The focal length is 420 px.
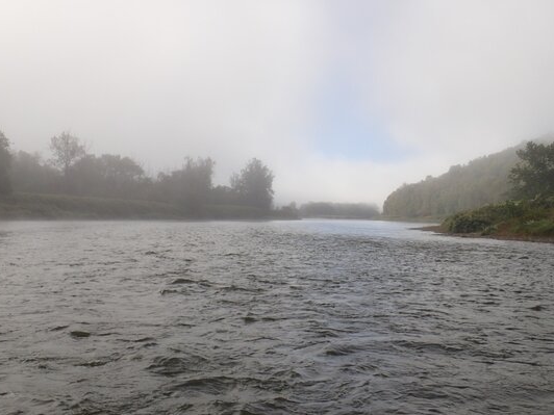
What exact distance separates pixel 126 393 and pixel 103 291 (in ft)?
24.0

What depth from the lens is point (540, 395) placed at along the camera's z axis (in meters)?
5.34

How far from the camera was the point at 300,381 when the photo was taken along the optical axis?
18.9 feet

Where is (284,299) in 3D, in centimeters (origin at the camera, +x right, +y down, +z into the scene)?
(22, 254, 1165)

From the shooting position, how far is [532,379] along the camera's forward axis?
5909 mm

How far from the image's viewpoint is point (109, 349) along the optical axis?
6.91 metres

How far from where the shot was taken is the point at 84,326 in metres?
8.33

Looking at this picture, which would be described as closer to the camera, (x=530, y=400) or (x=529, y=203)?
(x=530, y=400)

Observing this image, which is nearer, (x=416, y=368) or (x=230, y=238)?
(x=416, y=368)

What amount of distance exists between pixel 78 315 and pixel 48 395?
4.30m

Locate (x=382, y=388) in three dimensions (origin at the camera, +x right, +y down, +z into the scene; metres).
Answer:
(1.40, 2.40, 5.55)

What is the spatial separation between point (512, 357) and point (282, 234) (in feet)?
136

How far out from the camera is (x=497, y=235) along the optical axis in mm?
47911

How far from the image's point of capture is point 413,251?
28802 mm

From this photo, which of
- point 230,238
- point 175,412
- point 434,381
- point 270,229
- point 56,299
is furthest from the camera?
point 270,229

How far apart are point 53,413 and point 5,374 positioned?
1.57 m

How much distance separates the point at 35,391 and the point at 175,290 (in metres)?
7.18

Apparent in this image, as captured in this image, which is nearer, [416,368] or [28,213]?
[416,368]

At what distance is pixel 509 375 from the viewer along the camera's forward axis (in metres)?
6.03

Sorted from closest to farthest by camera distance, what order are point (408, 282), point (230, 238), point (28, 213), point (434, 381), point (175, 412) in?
1. point (175, 412)
2. point (434, 381)
3. point (408, 282)
4. point (230, 238)
5. point (28, 213)

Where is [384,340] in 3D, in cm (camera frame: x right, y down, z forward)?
(203, 251, 788)

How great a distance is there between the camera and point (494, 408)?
4976 millimetres

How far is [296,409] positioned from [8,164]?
9212 cm
